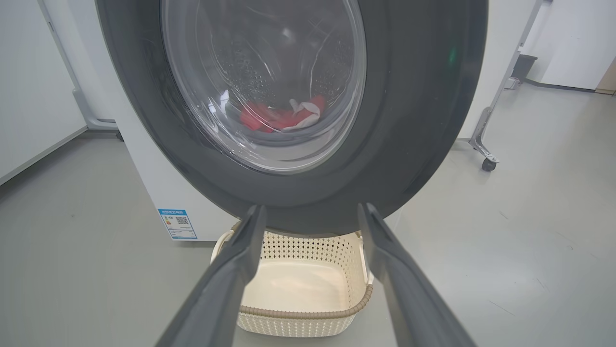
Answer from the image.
Need to know if point column 519, row 245 is further from the camera than point column 363, row 292. (Y/N)
Answer:
Y.
Would you say point column 563, row 73 or point column 73, row 335 is farther from the camera?
Answer:
point column 563, row 73
Estimate how far from the lens point column 203, row 209 is. (Unit: millimetres) Leave out the unit.
Answer:
485
Report the depth value at point column 53, row 50. (Unit: millimetres) Leave out the unit.
Answer:
715
I'm checking: point column 92, row 326 further than 630 mm from the camera? (Y/N)
Answer:
N.
Determine the distance from point column 203, row 209 to point column 363, row 292. (Unit: millimetres) Leave out the unit.
Answer:
340
Please estimate how far point column 519, row 245 lies from point column 92, row 326. (Unit: millimetres) Leave out the unit.
Answer:
981
From point column 73, row 335, how far is point column 563, row 73? (Unit: millimetres) Leave out the unit.
Answer:
3530
